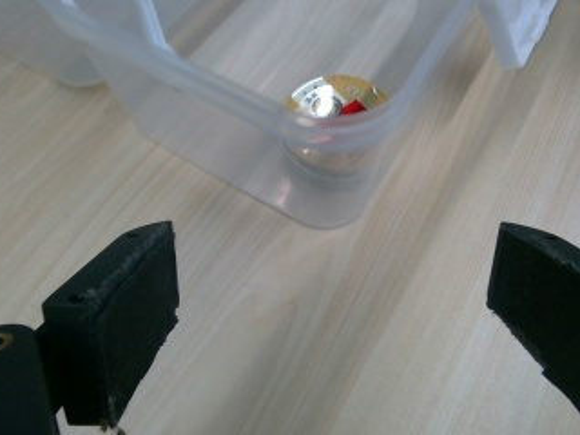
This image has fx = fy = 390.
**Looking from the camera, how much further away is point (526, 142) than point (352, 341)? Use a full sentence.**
The depth of point (526, 142) exceeds that of point (352, 341) by 4.8 centimetres.

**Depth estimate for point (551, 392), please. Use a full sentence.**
The image puts point (551, 392) at a depth of 19.1 centimetres.

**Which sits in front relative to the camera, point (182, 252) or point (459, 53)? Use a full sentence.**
In the depth comparison of point (182, 252) and point (459, 53), the closer one is point (182, 252).

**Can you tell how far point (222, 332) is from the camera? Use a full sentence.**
Point (222, 332) has a depth from the camera of 21.2 centimetres.

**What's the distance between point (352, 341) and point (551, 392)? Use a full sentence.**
The 3D distance between point (352, 341) and point (551, 392) comes to 10.1 centimetres.

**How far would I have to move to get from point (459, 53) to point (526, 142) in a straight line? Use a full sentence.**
As the crow flies, point (459, 53) to point (526, 142) is 8.7 centimetres.

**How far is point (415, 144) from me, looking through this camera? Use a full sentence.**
Point (415, 144) sits 25.7 centimetres from the camera.

